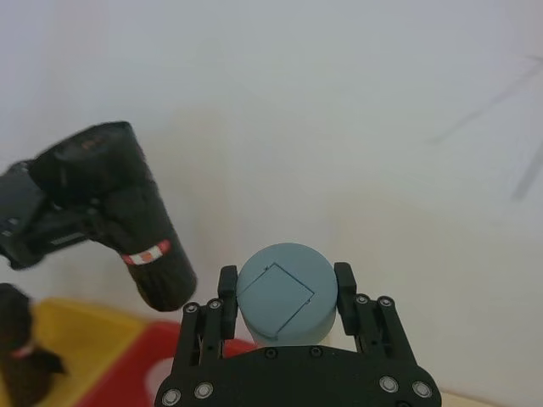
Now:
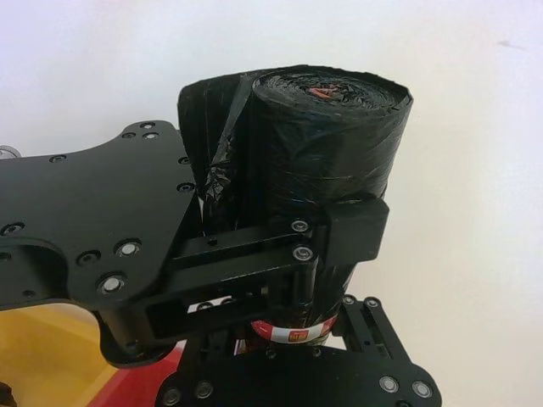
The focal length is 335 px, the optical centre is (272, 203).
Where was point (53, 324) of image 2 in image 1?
[87, 313]
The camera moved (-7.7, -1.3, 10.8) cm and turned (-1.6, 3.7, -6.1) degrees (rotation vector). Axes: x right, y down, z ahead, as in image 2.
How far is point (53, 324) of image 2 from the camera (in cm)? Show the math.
Match in image 1: (87, 313)
Lens distortion: small
Without the rotation = (87, 313) rotated by (1.6, -3.7, 6.1) degrees = (49, 285)
Parallax in y = 285 - 324 = -39 px
Pixels from centre = 285 - 203 = 82 px
Depth = (focal length * move down - pixels from centre * move ahead) / parallax = (335 * (-1.3) - 82 * 10.8) / (-39) = (-435.5 - 885.6) / (-39) = -1321.1 / (-39) = 33.9 cm
